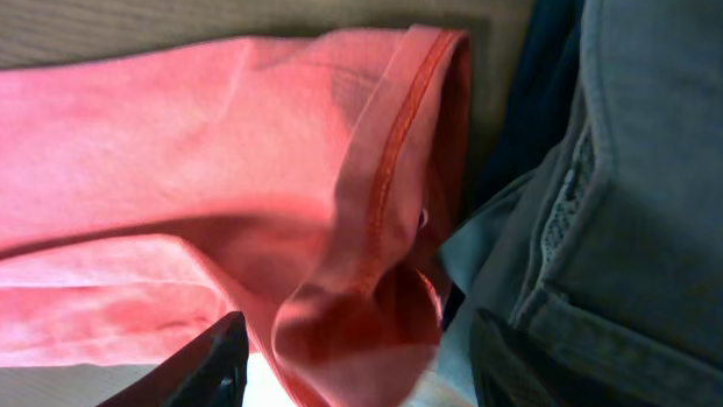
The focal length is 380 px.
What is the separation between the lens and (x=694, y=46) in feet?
0.306

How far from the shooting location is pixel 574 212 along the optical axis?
7.2 cm

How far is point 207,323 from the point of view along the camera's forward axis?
0.210 m

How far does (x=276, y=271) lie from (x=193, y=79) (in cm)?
11.0

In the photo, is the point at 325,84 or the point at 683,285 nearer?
the point at 683,285

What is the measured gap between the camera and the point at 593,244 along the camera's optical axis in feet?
0.218

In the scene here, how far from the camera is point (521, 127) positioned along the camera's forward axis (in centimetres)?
15.8

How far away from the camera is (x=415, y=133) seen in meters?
0.147

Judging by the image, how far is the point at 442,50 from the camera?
151 mm

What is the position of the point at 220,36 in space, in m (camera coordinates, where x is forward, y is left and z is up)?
(0.194, 0.073, 0.086)

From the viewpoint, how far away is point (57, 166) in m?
0.224

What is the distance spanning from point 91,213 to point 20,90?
3.43 inches

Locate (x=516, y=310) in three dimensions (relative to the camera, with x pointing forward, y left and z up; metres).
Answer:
(0.082, -0.034, -0.023)

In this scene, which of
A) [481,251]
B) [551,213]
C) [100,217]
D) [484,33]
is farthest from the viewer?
[100,217]

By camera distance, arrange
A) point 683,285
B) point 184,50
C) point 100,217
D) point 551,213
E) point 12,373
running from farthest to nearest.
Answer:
1. point 12,373
2. point 100,217
3. point 184,50
4. point 551,213
5. point 683,285

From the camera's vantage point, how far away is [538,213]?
8.8 centimetres

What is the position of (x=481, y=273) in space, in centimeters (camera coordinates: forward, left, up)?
(10.3, -3.2, -1.9)

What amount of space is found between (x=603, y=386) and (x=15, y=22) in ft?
1.067

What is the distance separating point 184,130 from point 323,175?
0.273 ft

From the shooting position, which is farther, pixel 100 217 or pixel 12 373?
pixel 12 373

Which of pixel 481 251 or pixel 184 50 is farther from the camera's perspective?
pixel 184 50
